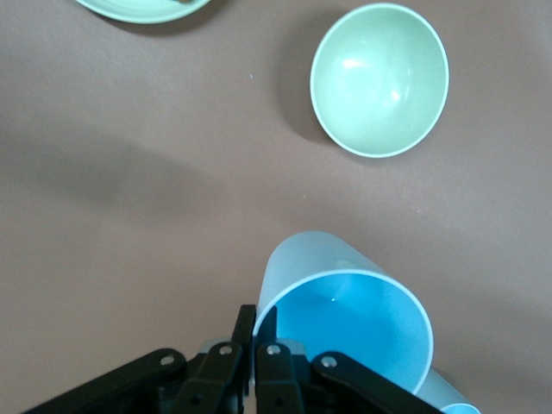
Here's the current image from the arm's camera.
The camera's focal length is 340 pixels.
<question>Is it the case that the surface at 72,304 is closer to the camera than the surface at 429,46? (Y/N)</question>
<answer>N</answer>
<question>How far does the camera sit from the surface at 250,75?</question>
<answer>~34 cm</answer>
<question>Can you tell me whether the surface at 260,335 or the surface at 197,151 is closer to the camera?</question>
<answer>the surface at 260,335</answer>
